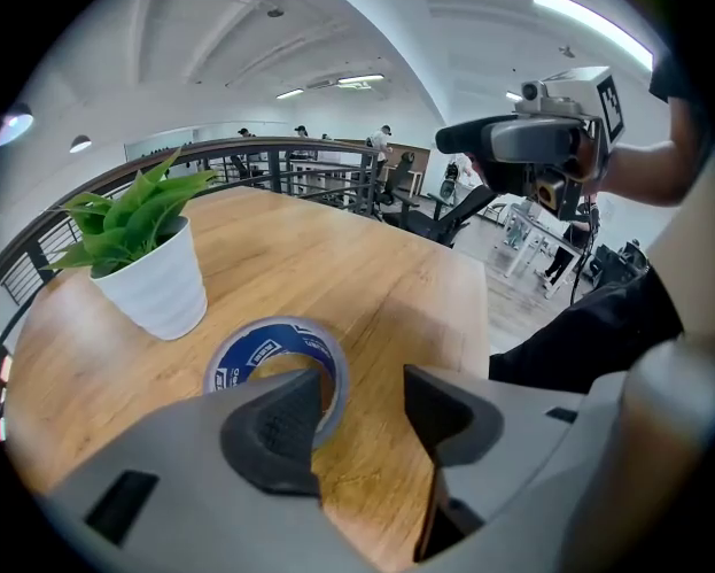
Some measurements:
Q: Check whether the distance from the camera to the spot at pixel column 502, row 191 exceeds 80 mm.
A: Yes.
Q: Check whether the distance from the camera to the spot at pixel column 234, row 223 exceeds 270 mm.
A: Yes.
Q: Check whether the distance from the camera to the spot at pixel column 519, row 289 exceeds 1200 mm.
A: Yes.
Q: Check whether the distance from the camera to the spot at pixel column 399, row 194 exceeds 600 mm.
A: Yes.
Q: Check whether the distance from the camera to the spot at pixel column 389, row 269 exceeds 100 mm.
A: Yes.
